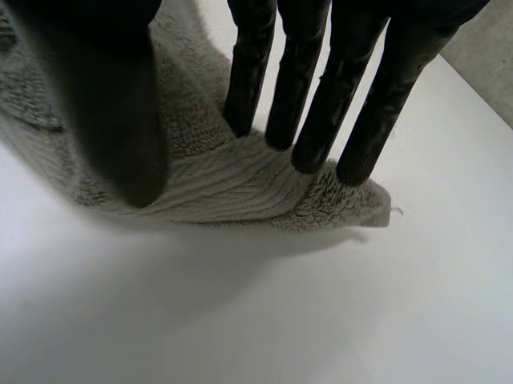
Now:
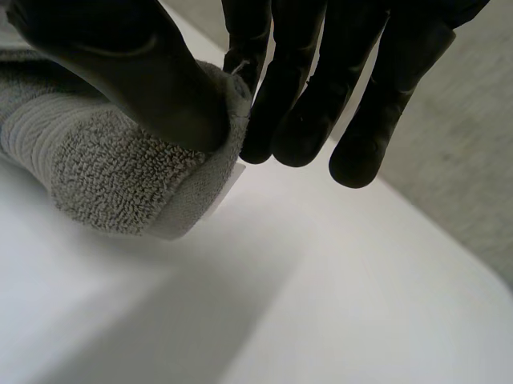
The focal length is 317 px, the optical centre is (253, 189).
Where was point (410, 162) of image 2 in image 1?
out of view
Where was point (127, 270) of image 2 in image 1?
[337, 259]
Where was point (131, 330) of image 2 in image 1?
[345, 331]
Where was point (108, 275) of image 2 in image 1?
[321, 260]
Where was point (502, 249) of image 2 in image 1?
out of view
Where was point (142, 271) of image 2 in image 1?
[350, 264]
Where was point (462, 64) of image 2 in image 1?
out of view
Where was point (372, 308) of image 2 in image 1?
out of view
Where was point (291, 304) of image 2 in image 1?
[499, 347]
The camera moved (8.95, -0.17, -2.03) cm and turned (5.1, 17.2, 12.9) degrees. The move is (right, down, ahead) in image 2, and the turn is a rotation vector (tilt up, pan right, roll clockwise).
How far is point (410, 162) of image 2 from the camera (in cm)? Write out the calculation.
In image 1: out of view, so can't triangulate
Depth ≈ 58.8 cm
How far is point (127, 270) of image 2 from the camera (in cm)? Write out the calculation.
In image 1: (337, 259)
Lens distortion: small
With the camera's turn undone = (337, 259) rotated by (-5.1, -17.2, -12.9) degrees = (258, 276)
Parallax in x = 258 − 127 = 131 px
Pixels from centre = 258 − 253 = 5 px
Depth = (focal length × move right − pixels from centre × move ahead) ÷ parallax = (317 × 8.95 − 5 × (-2.03)) ÷ 131 = (2837.15 − (-10.15)) ÷ 131 = 2847.3 ÷ 131 = 21.7 cm
